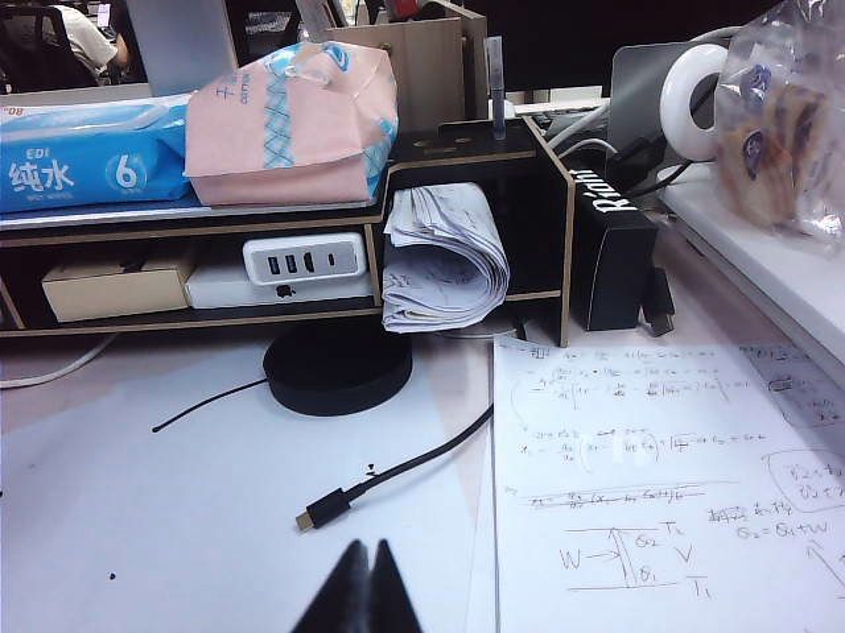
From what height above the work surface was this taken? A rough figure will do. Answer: 9 in
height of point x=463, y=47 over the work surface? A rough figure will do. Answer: 7 in
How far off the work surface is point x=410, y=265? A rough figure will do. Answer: 3 in
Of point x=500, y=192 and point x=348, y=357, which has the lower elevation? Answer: point x=348, y=357
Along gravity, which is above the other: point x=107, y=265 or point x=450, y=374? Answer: point x=107, y=265
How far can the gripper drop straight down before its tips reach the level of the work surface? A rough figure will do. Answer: 6 in
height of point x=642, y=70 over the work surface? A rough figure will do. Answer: 5 in
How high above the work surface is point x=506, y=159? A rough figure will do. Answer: 4 in
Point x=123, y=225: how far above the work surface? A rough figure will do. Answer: 4 in
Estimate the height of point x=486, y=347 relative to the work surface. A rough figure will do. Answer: 0 in
